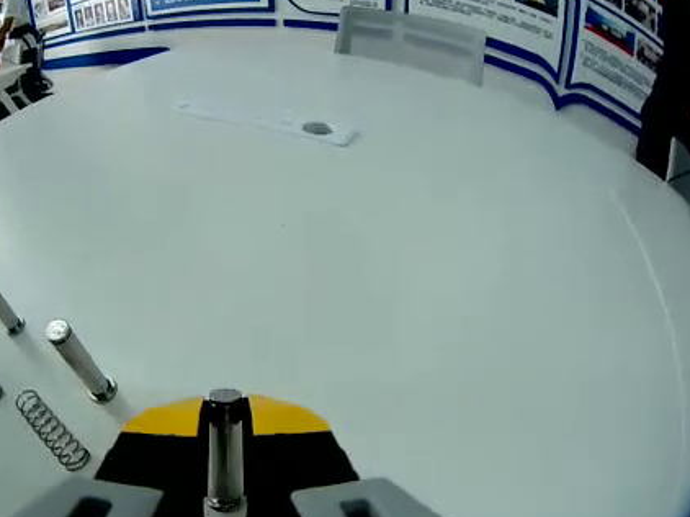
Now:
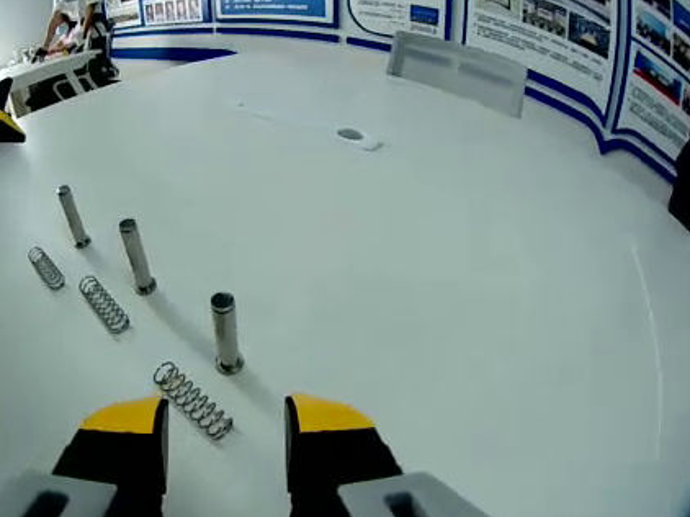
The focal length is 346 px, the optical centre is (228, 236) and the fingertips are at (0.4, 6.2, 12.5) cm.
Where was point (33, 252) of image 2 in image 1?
out of view
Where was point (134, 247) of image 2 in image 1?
[73, 348]
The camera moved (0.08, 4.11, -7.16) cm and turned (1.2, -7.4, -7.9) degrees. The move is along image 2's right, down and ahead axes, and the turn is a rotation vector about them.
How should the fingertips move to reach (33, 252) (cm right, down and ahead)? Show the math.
In image 1: out of view, so can't triangulate
Depth ≈ 26.7 cm
Right of the camera ≈ -17.0 cm
Down from the camera ≈ 1.4 cm
From the fingertips = (right, down, depth) - fingertips = (-17.0, 1.4, 26.7) - (0.4, 6.2, 12.5) = (-17.4, -4.8, 14.2) cm
Is that point where the fingertips would close? no
